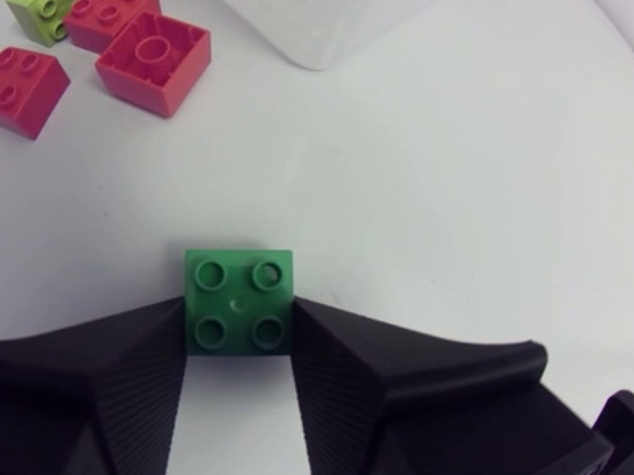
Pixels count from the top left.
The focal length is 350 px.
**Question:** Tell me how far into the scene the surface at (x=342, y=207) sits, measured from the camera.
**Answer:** about 13.2 centimetres

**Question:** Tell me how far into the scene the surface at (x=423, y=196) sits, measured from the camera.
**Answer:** about 14.2 centimetres

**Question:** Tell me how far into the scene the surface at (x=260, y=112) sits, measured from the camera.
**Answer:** about 13.1 centimetres

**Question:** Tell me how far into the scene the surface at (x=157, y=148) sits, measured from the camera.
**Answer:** about 11.8 centimetres

